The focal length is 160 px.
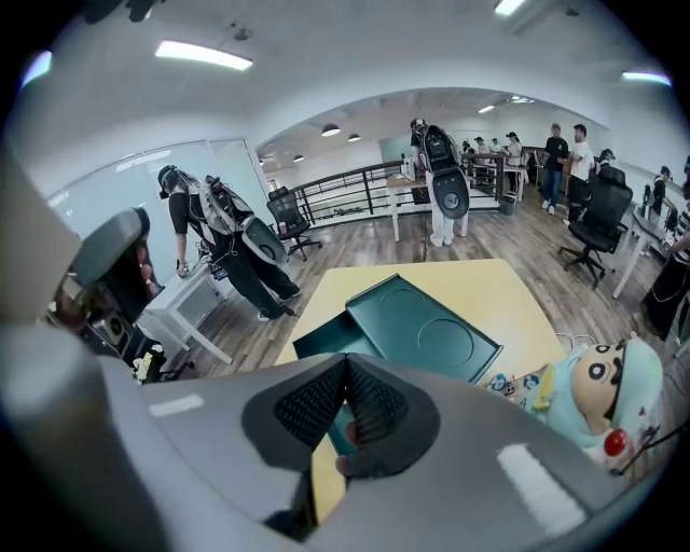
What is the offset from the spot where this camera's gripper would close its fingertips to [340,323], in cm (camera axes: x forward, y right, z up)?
(21.4, -0.9, -4.9)

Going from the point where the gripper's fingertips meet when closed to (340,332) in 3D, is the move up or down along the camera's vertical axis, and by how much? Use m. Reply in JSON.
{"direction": "down", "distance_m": 0.070}

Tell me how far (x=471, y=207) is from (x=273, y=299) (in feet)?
10.450

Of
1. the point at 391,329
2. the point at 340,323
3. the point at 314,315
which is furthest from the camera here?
the point at 314,315

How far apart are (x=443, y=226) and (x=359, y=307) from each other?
1.738 metres

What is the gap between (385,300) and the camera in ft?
1.000

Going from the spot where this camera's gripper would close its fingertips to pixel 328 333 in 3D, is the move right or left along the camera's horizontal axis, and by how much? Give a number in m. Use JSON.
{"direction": "left", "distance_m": 0.033}

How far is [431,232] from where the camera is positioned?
203.1cm

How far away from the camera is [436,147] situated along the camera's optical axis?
3.376 ft

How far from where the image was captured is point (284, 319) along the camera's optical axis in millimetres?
1452

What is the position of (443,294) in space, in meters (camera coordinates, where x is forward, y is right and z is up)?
(0.360, 0.232, -0.051)

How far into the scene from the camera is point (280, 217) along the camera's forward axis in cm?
236.6

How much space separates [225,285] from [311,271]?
4.777 ft

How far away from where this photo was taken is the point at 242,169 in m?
2.384

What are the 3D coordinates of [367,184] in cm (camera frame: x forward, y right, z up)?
(265.3, 33.3, 157.2)

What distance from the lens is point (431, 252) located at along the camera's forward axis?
1.684 metres

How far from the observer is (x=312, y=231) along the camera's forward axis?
325.9 cm

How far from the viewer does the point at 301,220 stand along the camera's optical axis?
2.440 metres

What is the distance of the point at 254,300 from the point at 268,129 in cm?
308.3

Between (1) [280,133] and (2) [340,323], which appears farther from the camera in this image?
(1) [280,133]

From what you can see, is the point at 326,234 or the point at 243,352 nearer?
the point at 243,352

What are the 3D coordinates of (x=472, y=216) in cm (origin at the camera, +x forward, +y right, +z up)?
(212.0, 196.6, 91.1)

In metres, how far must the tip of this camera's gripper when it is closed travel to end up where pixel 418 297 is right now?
0.229

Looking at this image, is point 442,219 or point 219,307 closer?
point 442,219

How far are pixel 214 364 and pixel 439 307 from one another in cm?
185.7

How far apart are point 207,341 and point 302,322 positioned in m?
1.223

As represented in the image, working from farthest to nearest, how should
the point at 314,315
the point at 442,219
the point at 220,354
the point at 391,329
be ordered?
1. the point at 442,219
2. the point at 220,354
3. the point at 314,315
4. the point at 391,329
